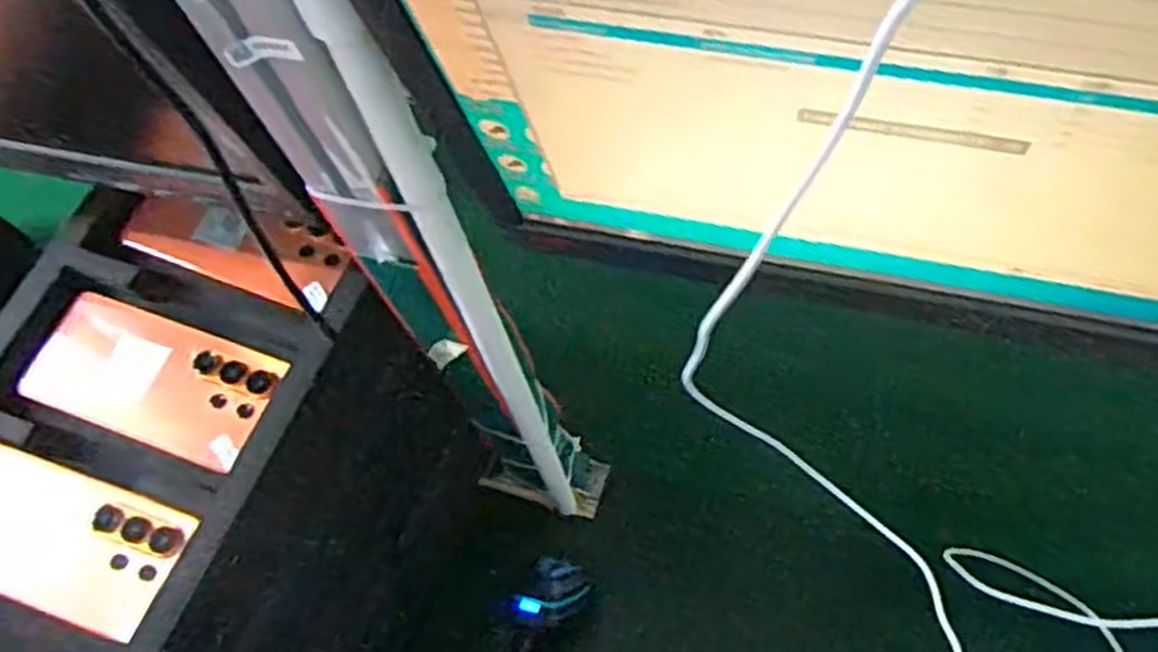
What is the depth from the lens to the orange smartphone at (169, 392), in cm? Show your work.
Opposite edges: (46, 339), (259, 422)
True size parallel to the image plane ≈ 14.8 cm
Size in the image = √((259 − 46)² + (422 − 339)²) = 229 px
Focal length ≈ 860 px
Depth = focal length × true size / size in the image = 860 × 14.8 / 229 = 55.6 cm
